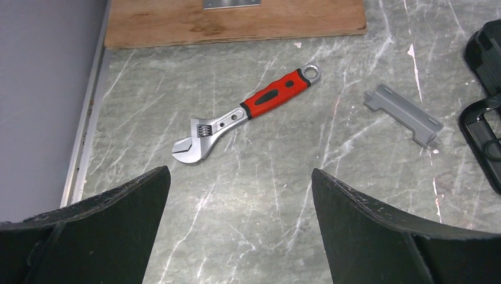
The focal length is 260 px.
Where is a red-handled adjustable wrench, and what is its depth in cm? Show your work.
Pixel: (192, 149)
Edges: (173, 155), (307, 64)
Size in pixels = √((307 - 173)² + (155 - 64)²) = 162 px
Physical size ≈ 24.8 cm
Distance from the camera = focal length · physical size / size in pixels = 260 · 24.8 / 162 = 39.8 cm
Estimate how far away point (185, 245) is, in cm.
34.7
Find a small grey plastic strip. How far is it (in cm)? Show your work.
Pixel: (385, 100)
Edges: (373, 92), (435, 137)
Size in pixels = √((435 - 373)² + (137 - 92)²) = 77 px
Physical size ≈ 10.4 cm
Distance from the camera = focal length · physical size / size in pixels = 260 · 10.4 / 77 = 35.1 cm
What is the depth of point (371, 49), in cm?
40.6
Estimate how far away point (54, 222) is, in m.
0.070
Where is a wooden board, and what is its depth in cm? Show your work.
Pixel: (150, 23)
Edges: (108, 24), (366, 24)
Size in pixels = 366 - 108 = 258 px
Physical size ≈ 43.9 cm
Distance from the camera = focal length · physical size / size in pixels = 260 · 43.9 / 258 = 44.2 cm
